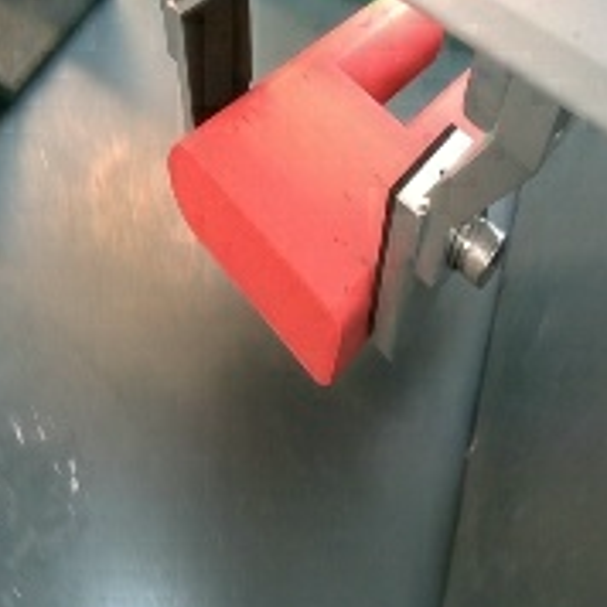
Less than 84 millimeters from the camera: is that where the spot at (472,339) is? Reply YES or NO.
NO

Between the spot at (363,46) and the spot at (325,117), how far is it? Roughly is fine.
34 millimeters

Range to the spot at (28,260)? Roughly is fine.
188 millimeters

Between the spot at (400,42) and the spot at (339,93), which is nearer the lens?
the spot at (339,93)

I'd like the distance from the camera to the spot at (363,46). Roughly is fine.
174 millimeters

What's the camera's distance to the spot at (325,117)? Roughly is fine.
153 millimeters

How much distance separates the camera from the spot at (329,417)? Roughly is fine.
174 millimeters

